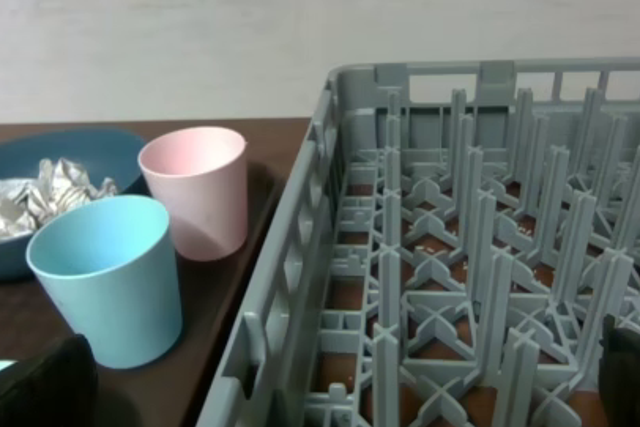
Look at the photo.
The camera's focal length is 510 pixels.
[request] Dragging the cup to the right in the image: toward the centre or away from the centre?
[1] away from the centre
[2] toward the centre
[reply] 2
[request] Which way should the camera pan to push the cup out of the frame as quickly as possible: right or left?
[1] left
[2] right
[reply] 2
